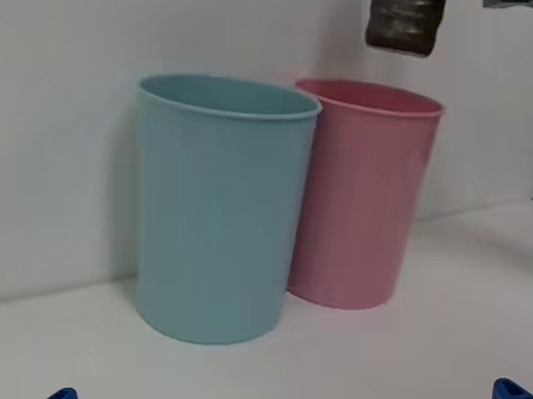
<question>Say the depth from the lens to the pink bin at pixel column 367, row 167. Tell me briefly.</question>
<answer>It's about 51.3 centimetres away.</answer>
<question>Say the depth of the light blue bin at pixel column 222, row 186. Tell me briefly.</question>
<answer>42.9 centimetres.</answer>
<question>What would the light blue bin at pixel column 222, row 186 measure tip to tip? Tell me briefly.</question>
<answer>I'd say 25.6 centimetres.</answer>
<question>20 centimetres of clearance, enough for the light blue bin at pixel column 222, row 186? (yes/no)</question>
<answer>Yes.</answer>
